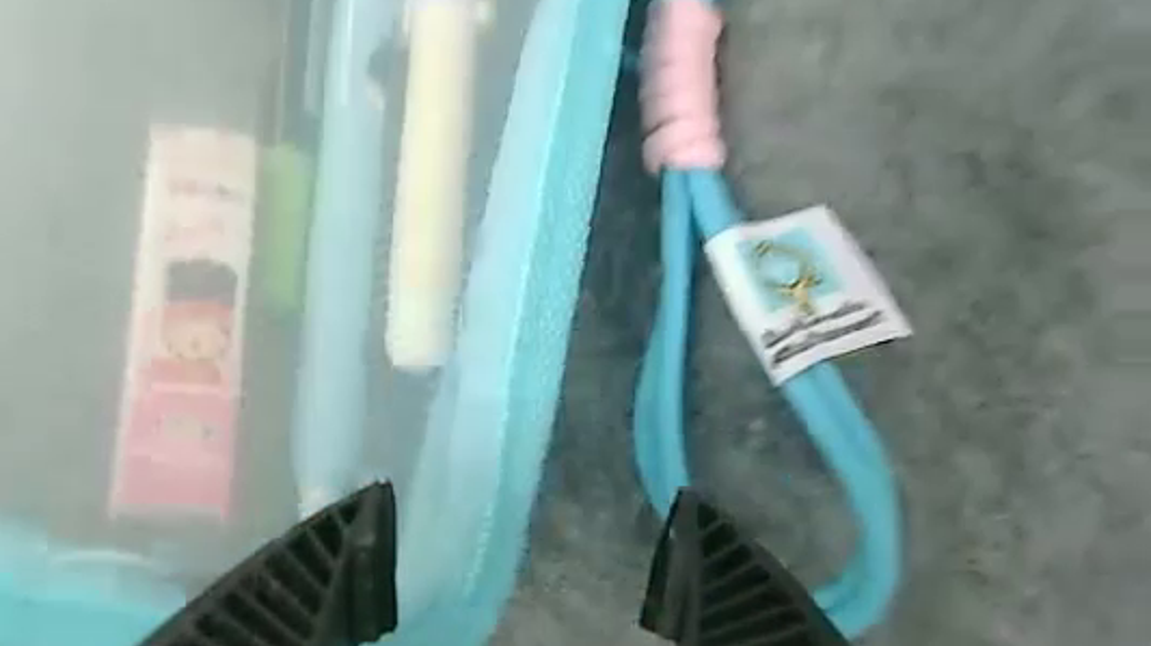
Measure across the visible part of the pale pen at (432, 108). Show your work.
Real size ≈ 1.3 cm
Opposite edges: (405, 106), (474, 111)
Size in the image = √((474 - 405)² + (111 - 106)²) = 69 px
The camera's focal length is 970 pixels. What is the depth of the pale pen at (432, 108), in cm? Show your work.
Depth = focal length · real size / size in the image = 970 · 1.3 / 69 = 18.3 cm
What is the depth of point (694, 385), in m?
0.19
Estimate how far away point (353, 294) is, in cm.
17.5
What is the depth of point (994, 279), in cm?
20.0
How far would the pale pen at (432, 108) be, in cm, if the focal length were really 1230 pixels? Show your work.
Depth = focal length · real size / size in the image = 1230 · 1.3 / 69 = 23.2 cm
